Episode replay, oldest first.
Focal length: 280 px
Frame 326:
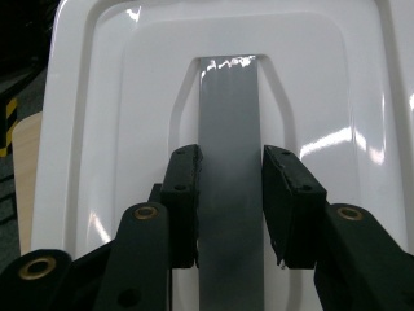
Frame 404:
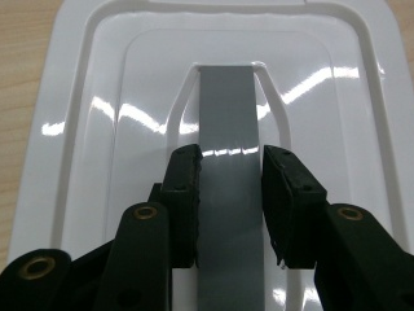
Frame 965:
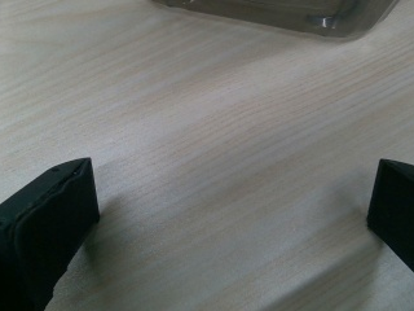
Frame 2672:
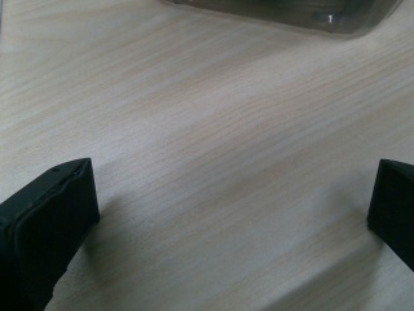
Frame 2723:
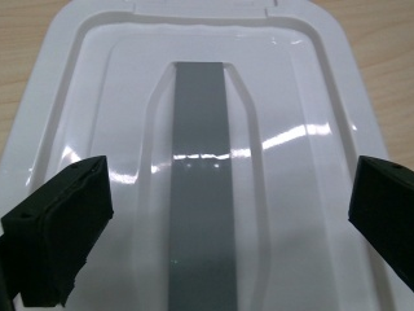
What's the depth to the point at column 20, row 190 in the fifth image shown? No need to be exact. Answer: Around 12 cm
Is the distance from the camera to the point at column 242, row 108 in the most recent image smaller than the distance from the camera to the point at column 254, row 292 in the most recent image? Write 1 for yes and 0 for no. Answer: 0
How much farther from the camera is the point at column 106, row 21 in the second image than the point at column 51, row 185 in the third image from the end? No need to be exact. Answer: 8 cm
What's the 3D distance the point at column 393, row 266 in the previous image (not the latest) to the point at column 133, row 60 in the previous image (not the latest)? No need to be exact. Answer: Around 13 cm
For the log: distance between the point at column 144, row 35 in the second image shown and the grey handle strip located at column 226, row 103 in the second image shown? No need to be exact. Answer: Around 6 cm
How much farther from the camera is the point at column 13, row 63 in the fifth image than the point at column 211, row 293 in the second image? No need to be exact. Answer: 7 cm
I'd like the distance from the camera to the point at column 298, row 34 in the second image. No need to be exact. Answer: Around 15 cm
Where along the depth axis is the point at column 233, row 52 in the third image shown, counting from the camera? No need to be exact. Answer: Around 14 cm
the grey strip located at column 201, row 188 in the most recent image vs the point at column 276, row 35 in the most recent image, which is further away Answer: The point at column 276, row 35 in the most recent image
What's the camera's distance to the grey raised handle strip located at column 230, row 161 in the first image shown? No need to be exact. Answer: Around 12 cm
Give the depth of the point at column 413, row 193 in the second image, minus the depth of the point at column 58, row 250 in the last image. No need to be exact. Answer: 6 cm
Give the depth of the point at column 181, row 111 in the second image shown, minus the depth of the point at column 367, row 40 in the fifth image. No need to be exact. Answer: -4 cm
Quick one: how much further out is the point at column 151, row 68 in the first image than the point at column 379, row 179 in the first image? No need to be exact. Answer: Around 4 cm
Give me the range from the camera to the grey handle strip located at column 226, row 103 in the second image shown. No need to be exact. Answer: Around 13 cm
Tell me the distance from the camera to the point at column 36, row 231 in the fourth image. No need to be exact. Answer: Around 6 cm
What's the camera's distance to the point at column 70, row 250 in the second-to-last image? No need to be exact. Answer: Around 7 cm
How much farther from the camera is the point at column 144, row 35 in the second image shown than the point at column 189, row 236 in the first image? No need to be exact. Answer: 6 cm
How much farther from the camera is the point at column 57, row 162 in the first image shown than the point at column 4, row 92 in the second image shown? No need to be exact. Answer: 2 cm
